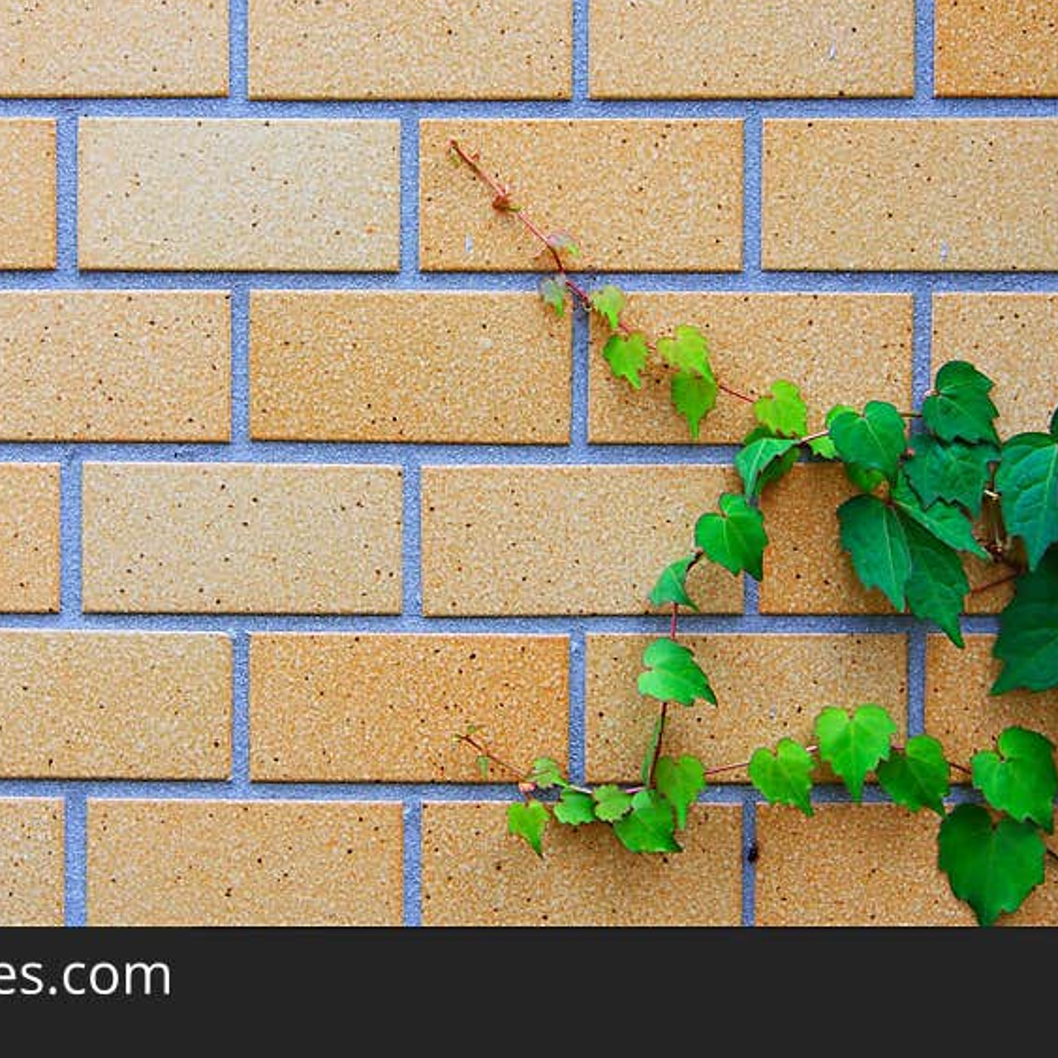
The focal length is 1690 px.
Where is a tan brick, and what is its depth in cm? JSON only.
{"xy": [756, 357], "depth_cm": 50.6}
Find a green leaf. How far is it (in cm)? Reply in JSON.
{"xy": [989, 859], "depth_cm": 50.7}
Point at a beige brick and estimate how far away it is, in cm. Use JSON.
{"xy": [748, 21], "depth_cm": 50.4}
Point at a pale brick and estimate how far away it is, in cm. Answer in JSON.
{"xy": [68, 19], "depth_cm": 50.6}
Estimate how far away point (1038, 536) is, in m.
0.490
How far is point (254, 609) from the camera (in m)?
0.511
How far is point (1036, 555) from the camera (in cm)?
49.2
